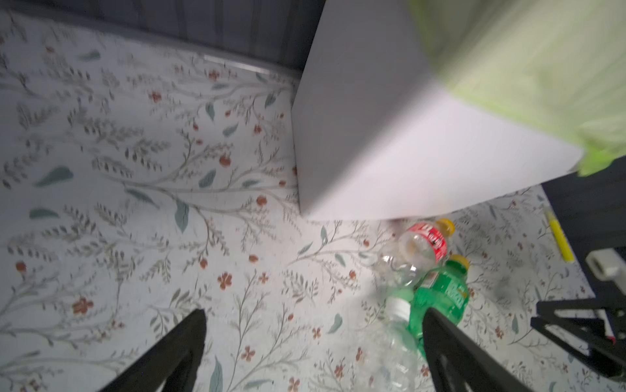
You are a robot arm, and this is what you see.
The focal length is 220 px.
Prompt: On screen, must the green bottle move down or up to reach the red label? Answer in JSON.
Response: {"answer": "up"}

Prompt: Which way — left or right — should the gripper slide to line up with the red label? Answer in JSON.
Response: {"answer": "right"}

Prompt: Looking at this image, is the green bottle to the left of the gripper? Answer in JSON.
Response: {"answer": false}

